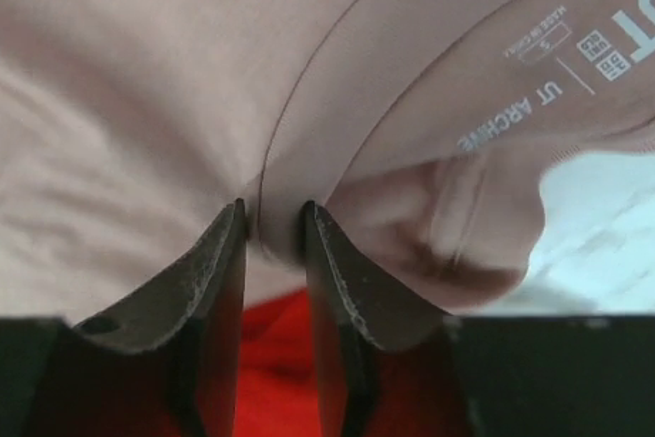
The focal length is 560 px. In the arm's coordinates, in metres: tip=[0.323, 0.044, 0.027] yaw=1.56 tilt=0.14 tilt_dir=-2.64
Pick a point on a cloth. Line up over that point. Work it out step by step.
Cloth: pixel (120, 17)
Spot straight below the gripper: (277, 180)
Offset right in the picture ≈ -0.039 m
Offset up in the picture ≈ 0.045 m
Picture right, in the arm's axes = (cos(yaw), sin(yaw)) = (cos(1.56), sin(1.56)) = (0.011, 1.000)
Picture up, in the arm's axes = (-sin(yaw), cos(yaw)) = (-1.000, 0.011)
Move = offset right × picture right + offset up × picture up = -0.039 × (0.011, 1.000) + 0.045 × (-1.000, 0.011) = (-0.045, -0.039) m
Goal = tip + move = (0.323, 0.044) + (-0.045, -0.039) = (0.278, 0.005) m
Length of the move = √((-0.045)² + (-0.039)²) = 0.060 m
Lined up before moving (within 0.02 m)? 0.060 ≥ 0.02, so no
